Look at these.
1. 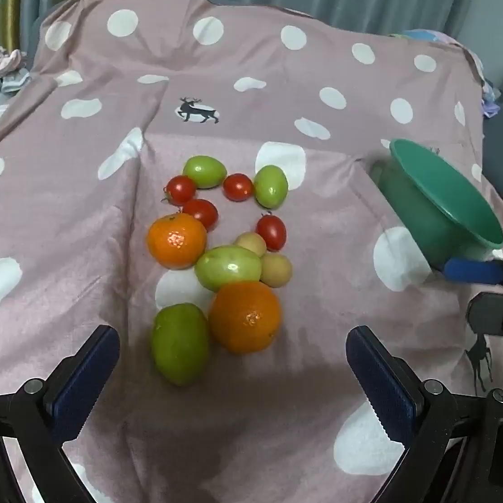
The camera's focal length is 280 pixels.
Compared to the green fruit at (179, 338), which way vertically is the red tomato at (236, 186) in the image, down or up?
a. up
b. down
a
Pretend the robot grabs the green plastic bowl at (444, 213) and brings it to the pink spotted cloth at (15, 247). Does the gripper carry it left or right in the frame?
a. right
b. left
b
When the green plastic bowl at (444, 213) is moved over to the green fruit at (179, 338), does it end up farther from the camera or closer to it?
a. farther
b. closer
b
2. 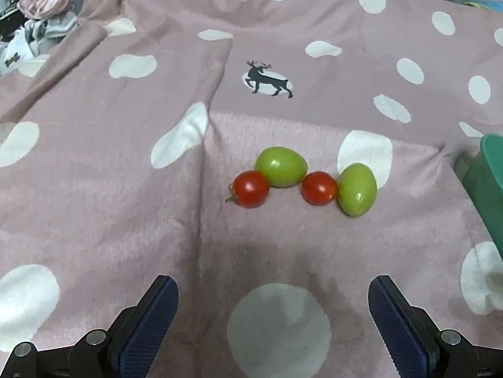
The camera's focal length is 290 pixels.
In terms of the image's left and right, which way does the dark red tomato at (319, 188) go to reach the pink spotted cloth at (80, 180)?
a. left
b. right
a
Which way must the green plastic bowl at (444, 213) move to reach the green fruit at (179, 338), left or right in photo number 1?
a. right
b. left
b
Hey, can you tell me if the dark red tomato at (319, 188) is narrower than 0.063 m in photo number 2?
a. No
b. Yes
b
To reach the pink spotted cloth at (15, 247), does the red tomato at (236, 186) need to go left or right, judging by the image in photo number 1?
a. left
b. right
a
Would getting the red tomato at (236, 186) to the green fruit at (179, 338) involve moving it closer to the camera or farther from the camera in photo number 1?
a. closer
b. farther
a
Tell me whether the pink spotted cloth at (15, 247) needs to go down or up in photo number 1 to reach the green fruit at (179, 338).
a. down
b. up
a
